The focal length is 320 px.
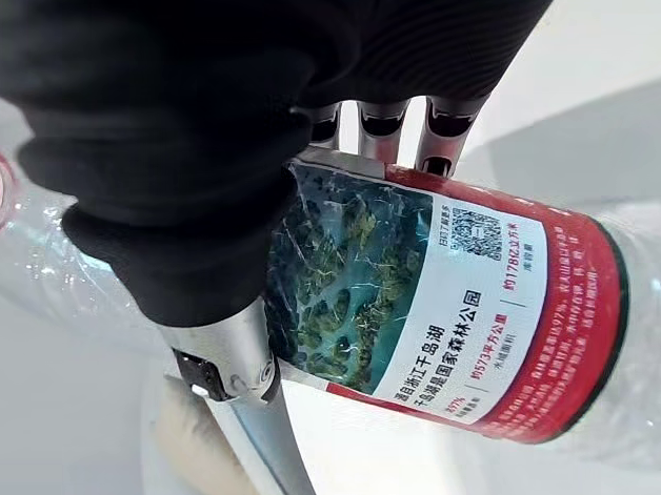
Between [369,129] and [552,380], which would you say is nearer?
[552,380]

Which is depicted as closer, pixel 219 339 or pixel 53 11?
pixel 53 11

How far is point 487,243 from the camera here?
3.16 inches

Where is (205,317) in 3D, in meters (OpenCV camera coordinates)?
(-0.027, 0.015, 0.066)

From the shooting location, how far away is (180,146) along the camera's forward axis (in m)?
0.04

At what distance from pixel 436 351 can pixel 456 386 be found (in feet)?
0.04

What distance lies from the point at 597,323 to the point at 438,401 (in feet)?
0.14

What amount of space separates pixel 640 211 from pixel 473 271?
113 millimetres

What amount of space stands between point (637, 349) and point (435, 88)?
79 mm

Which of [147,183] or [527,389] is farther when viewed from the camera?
[527,389]

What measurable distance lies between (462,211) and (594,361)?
0.05 metres

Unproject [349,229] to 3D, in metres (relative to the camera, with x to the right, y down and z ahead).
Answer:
(0.005, -0.004, 0.080)

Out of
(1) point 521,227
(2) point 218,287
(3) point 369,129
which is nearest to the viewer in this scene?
(2) point 218,287

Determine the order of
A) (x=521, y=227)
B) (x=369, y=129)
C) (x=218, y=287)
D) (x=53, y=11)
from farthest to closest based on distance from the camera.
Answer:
1. (x=369, y=129)
2. (x=521, y=227)
3. (x=218, y=287)
4. (x=53, y=11)

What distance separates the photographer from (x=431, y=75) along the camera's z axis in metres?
0.07

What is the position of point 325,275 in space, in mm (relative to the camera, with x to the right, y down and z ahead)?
(-1, 7, 80)

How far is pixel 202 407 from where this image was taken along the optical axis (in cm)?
71.7

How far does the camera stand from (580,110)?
15.3 cm

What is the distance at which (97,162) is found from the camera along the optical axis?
43 mm

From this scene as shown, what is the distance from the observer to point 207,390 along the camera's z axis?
0.276 feet

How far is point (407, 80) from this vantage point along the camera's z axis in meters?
0.07

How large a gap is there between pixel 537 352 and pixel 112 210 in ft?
0.31

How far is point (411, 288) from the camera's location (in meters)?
0.08
